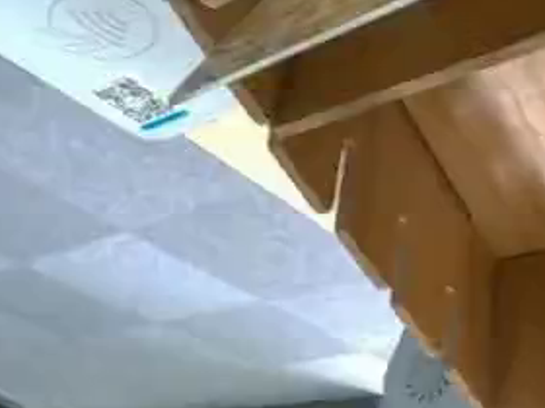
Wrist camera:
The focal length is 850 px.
A string stretched from pixel (x=152, y=117) to pixel (x=121, y=331) would measure 307 cm.
For pixel (x=197, y=166) versus pixel (x=454, y=16), closer to the camera is pixel (x=454, y=16).
Pixel (x=18, y=325) lies at roughly 339 cm from the camera.
Pixel (x=121, y=331) sits deeper in the scene than pixel (x=55, y=216), by 84 cm.
